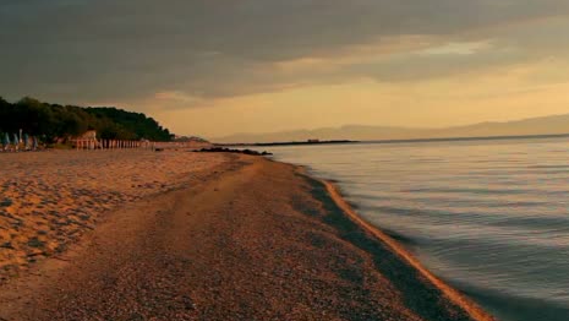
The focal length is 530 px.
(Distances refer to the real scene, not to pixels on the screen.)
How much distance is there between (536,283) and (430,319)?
3.93 meters

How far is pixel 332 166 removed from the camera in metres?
57.6

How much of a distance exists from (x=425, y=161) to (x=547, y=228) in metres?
45.9

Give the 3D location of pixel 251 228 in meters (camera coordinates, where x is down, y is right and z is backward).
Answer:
(1.66, -0.81, -13.03)

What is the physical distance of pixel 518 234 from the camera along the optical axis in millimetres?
14348

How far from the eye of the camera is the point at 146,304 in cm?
685

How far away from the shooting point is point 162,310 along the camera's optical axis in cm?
662

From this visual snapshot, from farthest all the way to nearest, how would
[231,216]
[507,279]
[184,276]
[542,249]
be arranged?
[231,216] > [542,249] > [507,279] > [184,276]

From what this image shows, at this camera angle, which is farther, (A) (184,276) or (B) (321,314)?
(A) (184,276)

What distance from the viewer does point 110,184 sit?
21121mm

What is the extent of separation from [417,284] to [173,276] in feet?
12.5

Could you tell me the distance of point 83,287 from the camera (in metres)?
7.68

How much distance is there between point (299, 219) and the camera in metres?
15.2

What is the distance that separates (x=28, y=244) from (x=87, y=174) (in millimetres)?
14686

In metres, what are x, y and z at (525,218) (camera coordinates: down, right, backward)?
(1.83, 7.59, -17.03)

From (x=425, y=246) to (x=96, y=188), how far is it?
39.7 feet

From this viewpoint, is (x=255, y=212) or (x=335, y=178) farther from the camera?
(x=335, y=178)

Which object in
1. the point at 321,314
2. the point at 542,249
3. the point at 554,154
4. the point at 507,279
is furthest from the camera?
the point at 554,154

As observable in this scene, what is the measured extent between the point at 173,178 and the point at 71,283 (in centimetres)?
1942

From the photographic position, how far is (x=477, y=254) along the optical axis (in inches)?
472

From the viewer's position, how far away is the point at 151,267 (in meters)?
8.86

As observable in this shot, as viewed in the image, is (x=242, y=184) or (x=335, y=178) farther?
(x=335, y=178)

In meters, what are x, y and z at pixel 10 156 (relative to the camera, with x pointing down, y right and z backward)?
(-0.38, -24.70, -47.47)
